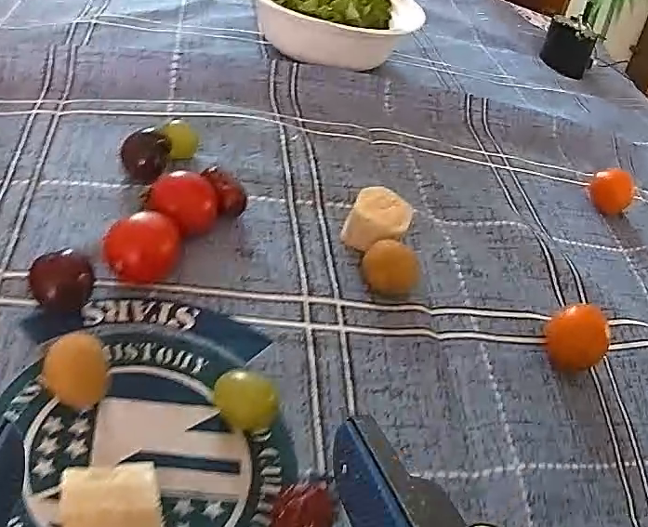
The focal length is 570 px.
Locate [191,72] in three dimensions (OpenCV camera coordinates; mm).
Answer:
(-88, -135, 378)

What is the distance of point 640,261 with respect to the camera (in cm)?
36.8

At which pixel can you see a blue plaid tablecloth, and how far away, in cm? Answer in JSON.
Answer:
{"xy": [484, 223], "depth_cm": 34.4}

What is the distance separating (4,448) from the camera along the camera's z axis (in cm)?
9.1

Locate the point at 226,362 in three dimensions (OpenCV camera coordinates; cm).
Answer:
(-4.0, 4.1, 23.4)

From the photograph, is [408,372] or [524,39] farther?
[524,39]

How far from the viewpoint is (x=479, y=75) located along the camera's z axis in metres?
0.517

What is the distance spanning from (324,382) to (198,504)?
0.249 feet

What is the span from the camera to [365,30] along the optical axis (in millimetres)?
391

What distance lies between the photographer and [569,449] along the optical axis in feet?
0.800

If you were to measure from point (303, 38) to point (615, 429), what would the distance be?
33.3cm

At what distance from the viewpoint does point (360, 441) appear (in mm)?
106

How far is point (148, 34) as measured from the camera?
0.428 metres

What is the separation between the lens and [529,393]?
26.2 cm

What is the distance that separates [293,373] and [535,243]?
188 millimetres

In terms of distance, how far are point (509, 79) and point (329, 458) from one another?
0.444 meters

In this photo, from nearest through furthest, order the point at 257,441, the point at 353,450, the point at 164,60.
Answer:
the point at 353,450, the point at 257,441, the point at 164,60

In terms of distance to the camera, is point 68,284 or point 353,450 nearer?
point 353,450
